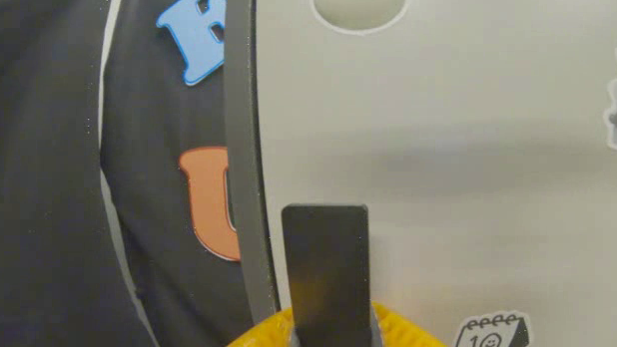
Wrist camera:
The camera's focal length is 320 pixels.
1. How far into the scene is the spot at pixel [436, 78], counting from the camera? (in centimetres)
Approximately 13.0 centimetres.
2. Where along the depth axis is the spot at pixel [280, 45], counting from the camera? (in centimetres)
15.5 centimetres, roughly.
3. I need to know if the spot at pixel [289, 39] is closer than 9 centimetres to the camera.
no
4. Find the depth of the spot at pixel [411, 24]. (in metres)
It's 0.131 metres away.
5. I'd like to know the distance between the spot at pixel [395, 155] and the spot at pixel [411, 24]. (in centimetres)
Around 7.3 centimetres.
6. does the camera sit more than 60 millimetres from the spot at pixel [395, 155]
yes
